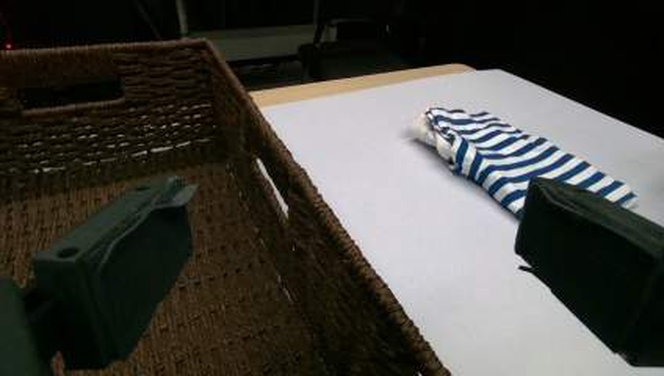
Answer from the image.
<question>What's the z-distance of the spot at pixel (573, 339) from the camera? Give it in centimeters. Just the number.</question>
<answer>24.4</answer>
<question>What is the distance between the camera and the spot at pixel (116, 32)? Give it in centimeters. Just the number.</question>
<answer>156.1</answer>
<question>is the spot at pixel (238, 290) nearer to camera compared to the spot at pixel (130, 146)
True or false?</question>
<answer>True.</answer>
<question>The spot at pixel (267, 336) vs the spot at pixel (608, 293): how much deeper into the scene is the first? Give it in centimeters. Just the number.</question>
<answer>15.8</answer>
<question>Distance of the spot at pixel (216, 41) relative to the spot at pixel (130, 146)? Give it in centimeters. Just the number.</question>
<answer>139.1</answer>
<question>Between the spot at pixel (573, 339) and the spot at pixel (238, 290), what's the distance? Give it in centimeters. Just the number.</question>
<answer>24.6</answer>
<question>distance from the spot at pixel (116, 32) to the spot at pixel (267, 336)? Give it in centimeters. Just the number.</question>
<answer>183.6</answer>
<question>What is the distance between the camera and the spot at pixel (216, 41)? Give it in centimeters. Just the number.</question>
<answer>155.5</answer>
